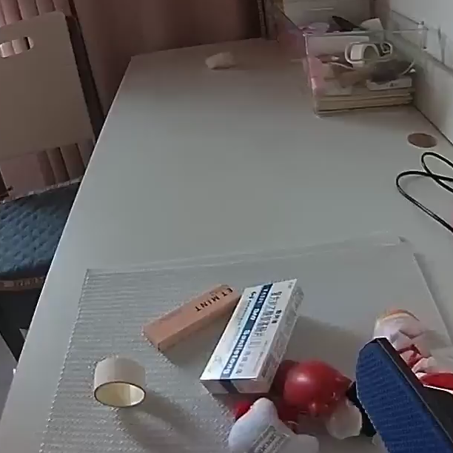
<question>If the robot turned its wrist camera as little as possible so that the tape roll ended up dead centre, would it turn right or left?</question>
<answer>left</answer>
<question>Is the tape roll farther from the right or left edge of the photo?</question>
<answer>right</answer>
